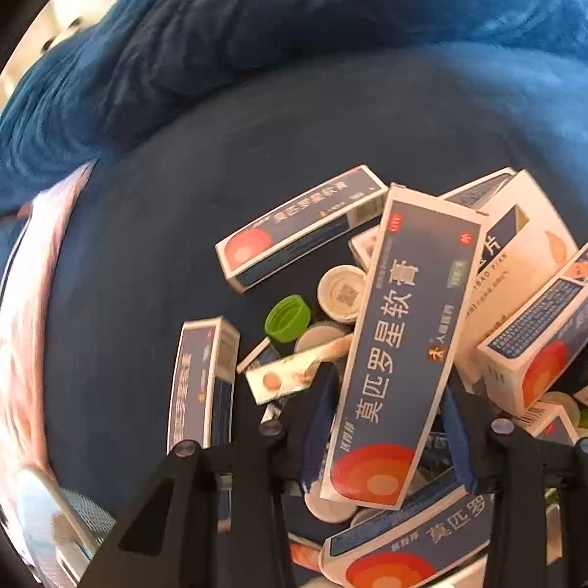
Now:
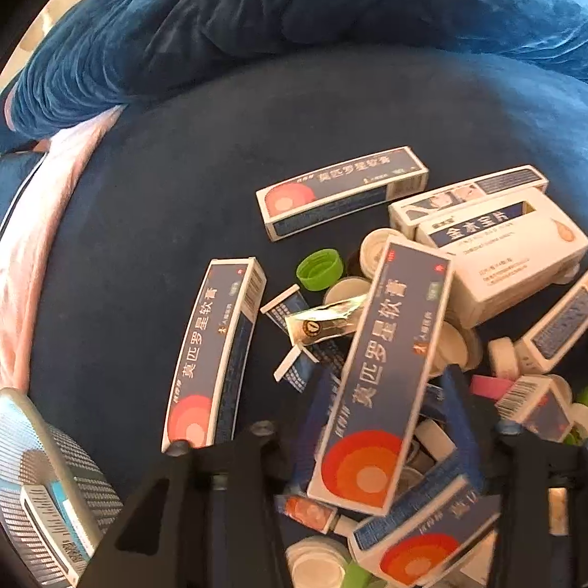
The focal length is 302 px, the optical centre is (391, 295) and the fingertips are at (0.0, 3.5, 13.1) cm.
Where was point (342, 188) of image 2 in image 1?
[300, 226]
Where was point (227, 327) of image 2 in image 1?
[205, 394]
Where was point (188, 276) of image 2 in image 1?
[165, 343]
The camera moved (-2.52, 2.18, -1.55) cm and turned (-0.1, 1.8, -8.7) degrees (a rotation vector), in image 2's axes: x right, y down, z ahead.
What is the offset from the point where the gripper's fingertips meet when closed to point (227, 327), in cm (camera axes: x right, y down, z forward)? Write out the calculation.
Match in image 1: (205, 394)
Lens distortion: too large to triangulate
Depth by eye ≈ 15.3 cm
Right of the camera ≈ -9.3 cm
Down from the camera ≈ 1.8 cm
From the fingertips = (right, down, depth) − fingertips = (-9.3, 1.8, 15.3) − (0.0, 3.5, 13.1) = (-9.3, -1.7, 2.2) cm
Between the fingers? no
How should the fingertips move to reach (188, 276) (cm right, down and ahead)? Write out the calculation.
Match in image 1: (165, 343)
Lens distortion: too large to triangulate
Depth by eye ≈ 19.6 cm
Right of the camera ≈ -15.7 cm
Down from the camera ≈ -1.5 cm
From the fingertips = (right, down, depth) − fingertips = (-15.7, -1.5, 19.6) − (0.0, 3.5, 13.1) = (-15.7, -5.0, 6.5) cm
Between the fingers? no
